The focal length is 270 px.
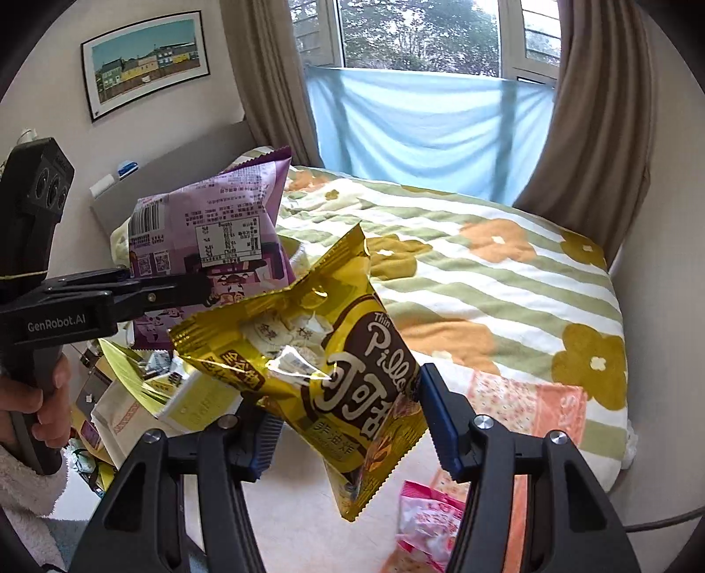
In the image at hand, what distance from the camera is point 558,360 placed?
1.634 ft

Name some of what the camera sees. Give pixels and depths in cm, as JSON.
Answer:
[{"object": "shiny gold snack bag", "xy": [326, 366], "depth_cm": 8.1}, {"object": "pink packet", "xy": [428, 525], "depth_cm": 19.0}, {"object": "green-striped quilt", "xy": [485, 247], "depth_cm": 82.0}]

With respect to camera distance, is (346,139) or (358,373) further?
(346,139)

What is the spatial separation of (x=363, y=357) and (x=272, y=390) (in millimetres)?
31

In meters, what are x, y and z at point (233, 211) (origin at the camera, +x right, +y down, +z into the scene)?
(-0.068, -0.051, 0.136)

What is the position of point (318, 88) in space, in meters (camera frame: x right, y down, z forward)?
(-0.199, -1.244, 1.214)

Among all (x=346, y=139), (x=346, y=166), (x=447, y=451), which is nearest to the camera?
(x=447, y=451)

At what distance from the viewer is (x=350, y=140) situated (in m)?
1.400

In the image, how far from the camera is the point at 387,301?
0.680 m

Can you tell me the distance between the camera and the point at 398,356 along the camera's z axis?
0.098m

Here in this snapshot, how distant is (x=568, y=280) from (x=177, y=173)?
1.767 meters

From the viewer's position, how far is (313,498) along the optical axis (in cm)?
24.8

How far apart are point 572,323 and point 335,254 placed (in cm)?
76.2

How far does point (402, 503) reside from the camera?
0.235 m

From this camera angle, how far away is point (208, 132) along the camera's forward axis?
117.8 cm

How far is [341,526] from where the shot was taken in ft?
0.730

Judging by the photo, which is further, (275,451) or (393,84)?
(393,84)

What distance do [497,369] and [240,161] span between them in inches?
58.26
